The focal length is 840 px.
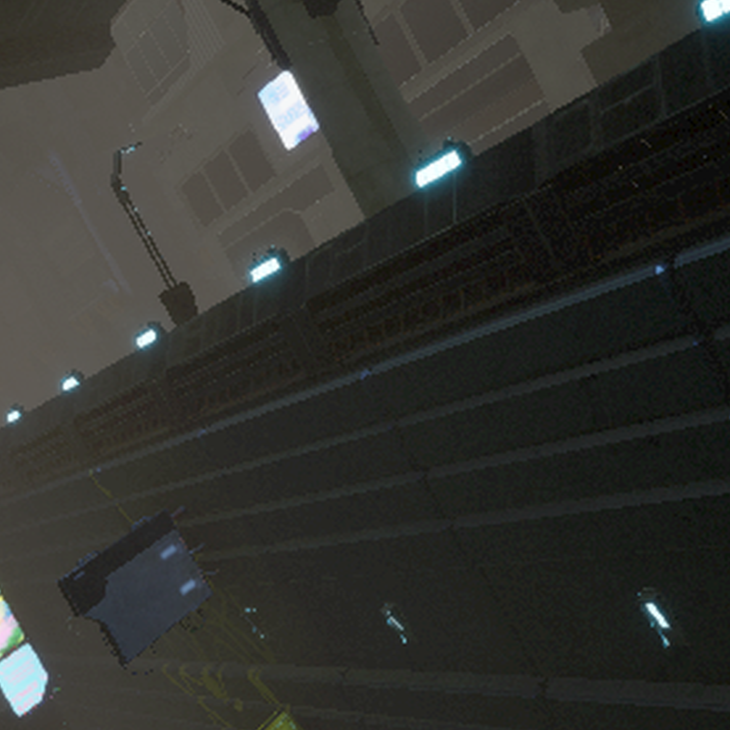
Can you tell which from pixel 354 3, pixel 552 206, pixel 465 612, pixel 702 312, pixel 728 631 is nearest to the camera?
pixel 702 312

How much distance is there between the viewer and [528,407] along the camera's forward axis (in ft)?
38.2

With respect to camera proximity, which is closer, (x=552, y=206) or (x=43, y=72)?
(x=552, y=206)

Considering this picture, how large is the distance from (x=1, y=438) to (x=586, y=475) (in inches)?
954

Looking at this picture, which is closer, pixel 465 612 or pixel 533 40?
pixel 465 612

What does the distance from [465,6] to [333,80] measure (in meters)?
13.3

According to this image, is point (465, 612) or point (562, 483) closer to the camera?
point (562, 483)

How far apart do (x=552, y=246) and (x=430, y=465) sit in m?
4.81

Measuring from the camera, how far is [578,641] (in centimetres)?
1358

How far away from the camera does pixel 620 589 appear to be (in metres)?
12.3

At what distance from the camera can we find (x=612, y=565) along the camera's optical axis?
1224 cm

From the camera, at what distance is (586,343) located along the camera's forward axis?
34.0ft

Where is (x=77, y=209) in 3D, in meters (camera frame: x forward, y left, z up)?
(51.07, 16.04, 9.30)

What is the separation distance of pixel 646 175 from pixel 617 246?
38.0 inches

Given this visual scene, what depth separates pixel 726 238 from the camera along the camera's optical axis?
334 inches

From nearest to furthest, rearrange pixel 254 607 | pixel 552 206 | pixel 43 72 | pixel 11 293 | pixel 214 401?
pixel 552 206 → pixel 214 401 → pixel 254 607 → pixel 43 72 → pixel 11 293

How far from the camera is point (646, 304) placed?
31.0 ft

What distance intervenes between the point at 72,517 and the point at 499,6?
20011 mm

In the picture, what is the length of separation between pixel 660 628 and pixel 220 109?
3252 centimetres

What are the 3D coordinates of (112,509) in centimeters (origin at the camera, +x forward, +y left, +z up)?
(2405, 622, -346)

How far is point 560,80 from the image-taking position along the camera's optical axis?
25.6 m

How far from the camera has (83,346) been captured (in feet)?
197

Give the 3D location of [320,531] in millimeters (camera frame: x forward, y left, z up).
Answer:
(17117, 695, -3002)
